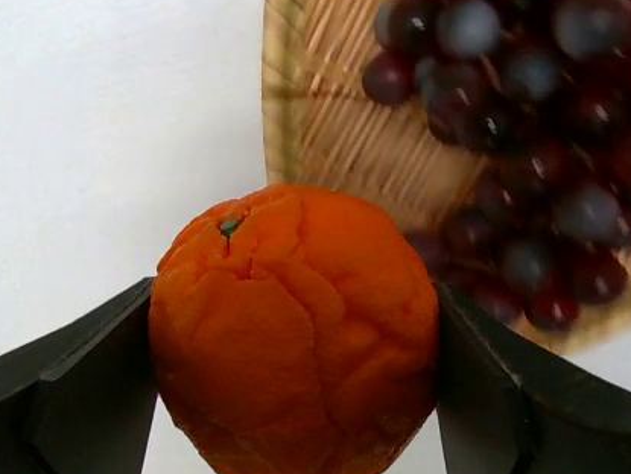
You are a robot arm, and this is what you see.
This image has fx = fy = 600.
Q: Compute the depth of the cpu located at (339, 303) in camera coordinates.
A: can't see any cpu
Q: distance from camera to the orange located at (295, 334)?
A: 10.8 cm
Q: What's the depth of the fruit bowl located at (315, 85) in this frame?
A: 22.8 cm
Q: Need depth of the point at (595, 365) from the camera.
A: 28.2 cm
